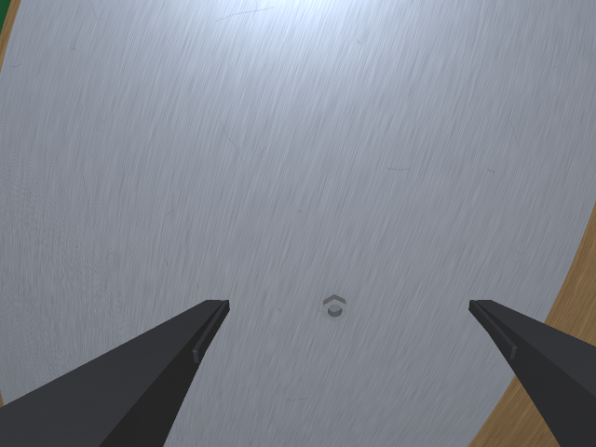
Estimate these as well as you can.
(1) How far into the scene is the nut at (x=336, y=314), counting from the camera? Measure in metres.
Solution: 0.260 metres.
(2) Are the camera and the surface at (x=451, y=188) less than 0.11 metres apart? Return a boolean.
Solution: False
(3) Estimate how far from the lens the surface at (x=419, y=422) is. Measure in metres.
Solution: 0.286 metres.
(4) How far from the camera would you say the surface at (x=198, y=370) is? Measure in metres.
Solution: 0.286 metres.
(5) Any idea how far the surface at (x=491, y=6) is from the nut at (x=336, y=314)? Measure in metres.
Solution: 0.251 metres.
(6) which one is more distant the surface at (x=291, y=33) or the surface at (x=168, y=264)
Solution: The surface at (x=168, y=264).
